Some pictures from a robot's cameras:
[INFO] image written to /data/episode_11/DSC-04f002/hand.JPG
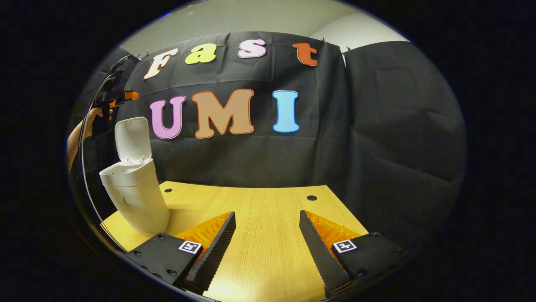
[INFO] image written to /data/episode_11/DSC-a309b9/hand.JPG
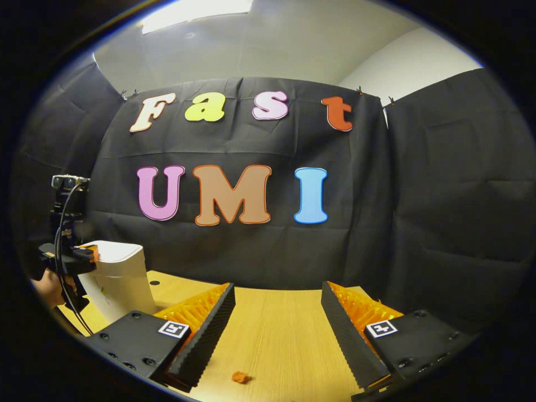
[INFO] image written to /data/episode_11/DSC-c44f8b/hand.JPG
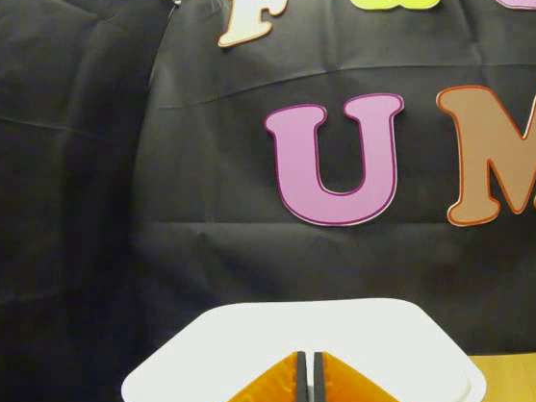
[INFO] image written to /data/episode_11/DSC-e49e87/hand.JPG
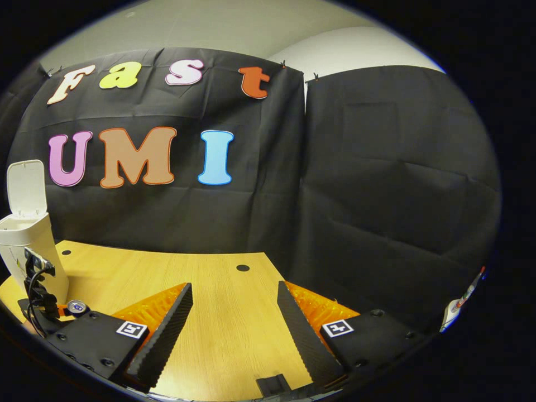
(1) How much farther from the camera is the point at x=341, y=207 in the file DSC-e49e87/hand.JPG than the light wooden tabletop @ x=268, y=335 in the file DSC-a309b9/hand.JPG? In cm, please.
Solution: 42.3
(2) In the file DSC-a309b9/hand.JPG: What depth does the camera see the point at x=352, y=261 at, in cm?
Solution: 82.9
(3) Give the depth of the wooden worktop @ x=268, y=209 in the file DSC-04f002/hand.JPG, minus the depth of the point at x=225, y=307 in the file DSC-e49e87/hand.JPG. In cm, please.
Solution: 12.5
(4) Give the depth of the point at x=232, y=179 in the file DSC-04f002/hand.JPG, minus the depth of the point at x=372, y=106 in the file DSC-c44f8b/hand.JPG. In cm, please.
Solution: 29.0
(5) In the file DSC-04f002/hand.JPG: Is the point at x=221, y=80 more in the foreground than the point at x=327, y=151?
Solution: yes
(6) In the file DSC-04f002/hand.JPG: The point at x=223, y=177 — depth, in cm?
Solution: 86.7
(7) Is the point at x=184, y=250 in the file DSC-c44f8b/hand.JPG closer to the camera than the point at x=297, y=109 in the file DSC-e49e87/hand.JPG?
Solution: yes
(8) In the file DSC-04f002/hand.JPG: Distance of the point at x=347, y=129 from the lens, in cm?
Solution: 80.5
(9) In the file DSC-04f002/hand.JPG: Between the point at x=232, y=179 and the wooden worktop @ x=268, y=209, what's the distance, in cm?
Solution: 39.1
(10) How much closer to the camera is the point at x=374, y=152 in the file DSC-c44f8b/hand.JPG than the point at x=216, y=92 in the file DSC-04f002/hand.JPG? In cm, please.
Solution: 11.0
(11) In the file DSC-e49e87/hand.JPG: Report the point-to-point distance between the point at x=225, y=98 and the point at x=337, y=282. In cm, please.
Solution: 116.2
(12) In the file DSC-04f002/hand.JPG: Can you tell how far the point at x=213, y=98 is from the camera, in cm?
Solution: 71.3
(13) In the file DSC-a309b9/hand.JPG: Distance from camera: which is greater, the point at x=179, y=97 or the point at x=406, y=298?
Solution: point at x=179, y=97
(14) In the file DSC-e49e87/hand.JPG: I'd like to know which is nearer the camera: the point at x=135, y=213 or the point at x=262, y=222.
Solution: point at x=135, y=213
